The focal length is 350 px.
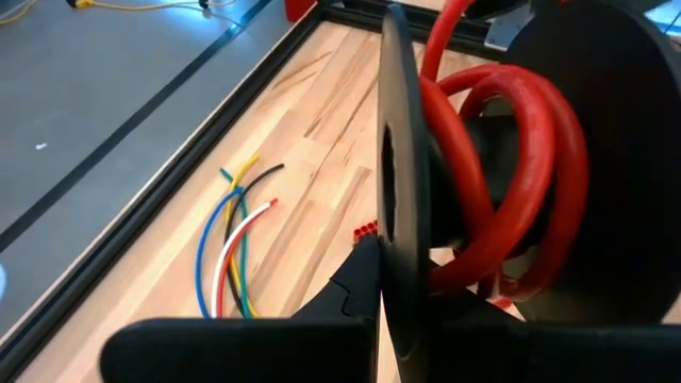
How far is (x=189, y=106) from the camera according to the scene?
170.5 centimetres

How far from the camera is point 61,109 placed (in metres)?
1.722

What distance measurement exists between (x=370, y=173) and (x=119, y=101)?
1.826 meters

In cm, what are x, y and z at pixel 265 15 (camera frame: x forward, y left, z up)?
(215.4, 49.2, 113.0)

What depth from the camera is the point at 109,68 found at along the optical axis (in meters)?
1.892

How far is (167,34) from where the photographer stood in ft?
6.760

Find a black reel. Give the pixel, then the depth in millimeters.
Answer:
(616,160), 72 millimeters

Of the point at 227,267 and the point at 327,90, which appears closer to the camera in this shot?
the point at 227,267

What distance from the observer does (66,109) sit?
5.646ft

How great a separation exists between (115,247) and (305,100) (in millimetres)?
300

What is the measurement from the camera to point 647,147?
0.218 feet

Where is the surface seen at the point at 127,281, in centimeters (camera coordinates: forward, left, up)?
(35.0, 22.2, -8.9)

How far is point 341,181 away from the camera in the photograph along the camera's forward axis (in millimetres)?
415

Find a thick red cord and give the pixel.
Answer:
(500,160)

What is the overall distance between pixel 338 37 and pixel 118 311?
1.642 ft

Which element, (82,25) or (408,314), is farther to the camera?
(82,25)

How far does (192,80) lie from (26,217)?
956mm

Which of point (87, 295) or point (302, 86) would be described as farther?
point (302, 86)

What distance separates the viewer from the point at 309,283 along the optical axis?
0.346 meters
